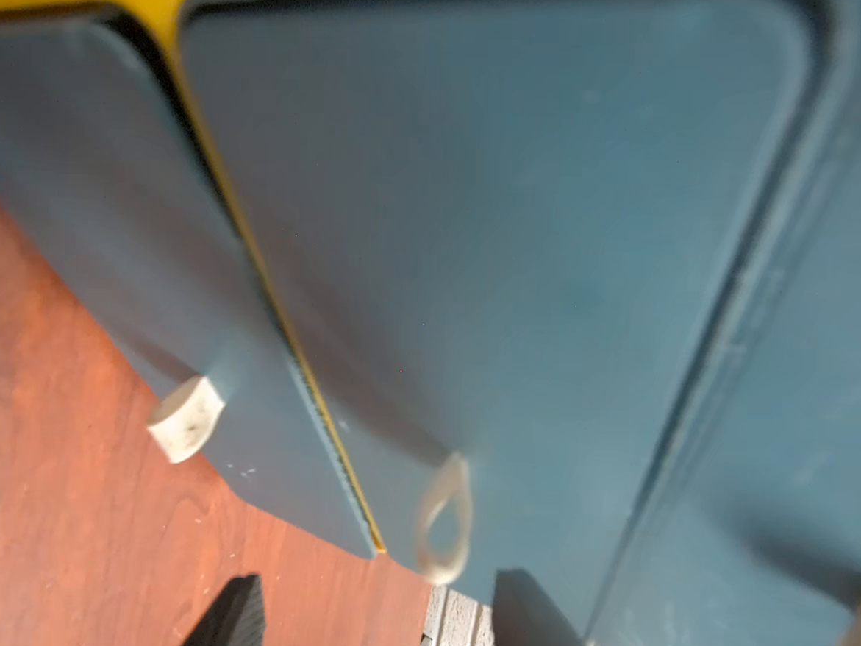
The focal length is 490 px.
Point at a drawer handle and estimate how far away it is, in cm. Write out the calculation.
Position in the image: (440, 566)
Edges: (439, 585), (449, 456)
Size in pixels = sqrt((449 - 439)^2 + (585 - 456)^2) = 129 px
Physical size ≈ 2.7 cm
Distance = focal length * physical size / size in pixels = 490 * 2.7 / 129 = 10.3 cm
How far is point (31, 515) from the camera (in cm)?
14.0
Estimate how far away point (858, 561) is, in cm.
7.9
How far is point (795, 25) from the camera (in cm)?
4.0
